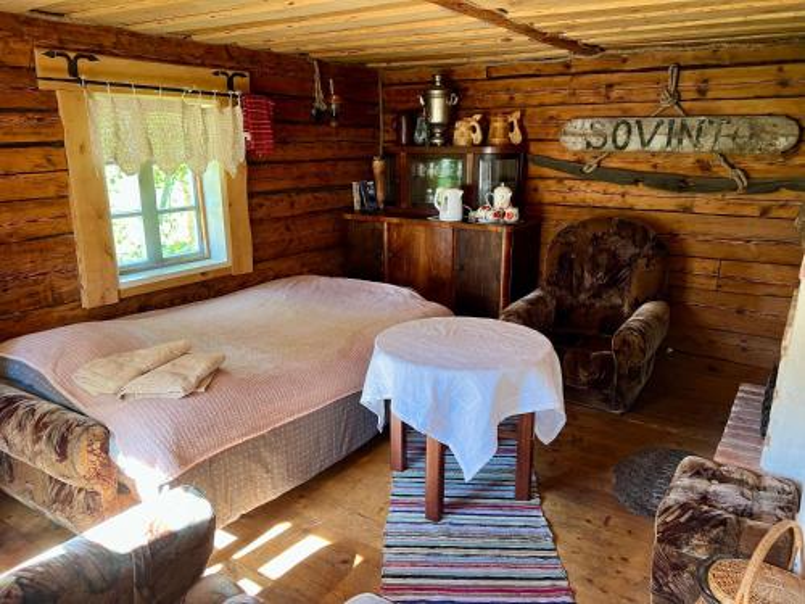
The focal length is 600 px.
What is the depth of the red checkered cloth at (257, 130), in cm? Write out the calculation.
Opposite edges: (256, 94), (263, 158)
Physical size ≈ 37.9 cm
Size in pixels = sqrt((263 - 256)^2 + (158 - 94)^2) = 64 px
Distance from the camera = focal length * physical size / size in pixels = 600 * 37.9 / 64 = 355.3 cm
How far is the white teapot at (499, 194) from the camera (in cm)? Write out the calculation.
Opposite edges: (501, 182), (501, 209)
Physical size ≈ 17.7 cm
Size in pixels = 209 - 182 = 27 px
Distance from the camera = focal length * physical size / size in pixels = 600 * 17.7 / 27 = 393.3 cm
